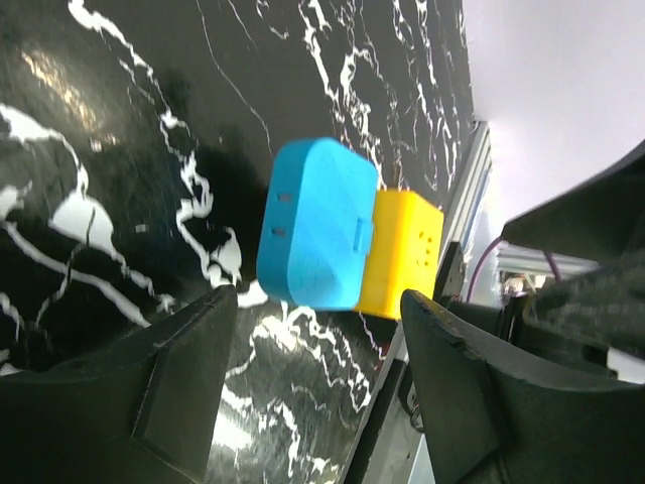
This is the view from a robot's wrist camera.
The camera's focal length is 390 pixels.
Q1. What is the forward (approach-axis) distance from the jaw tips to the blue block at pixel [316, 226]? I need it in mm. Answer in JSON.
A1. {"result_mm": 18}

Q2. how far the yellow cube at pixel [408, 226] from gripper fingers
I need it in mm. Answer in JSON.
A2. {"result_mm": 60}

Q3. Gripper aimed at the blue block at pixel [316, 226], within 40 mm? Answer in JSON.
A3. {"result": true}

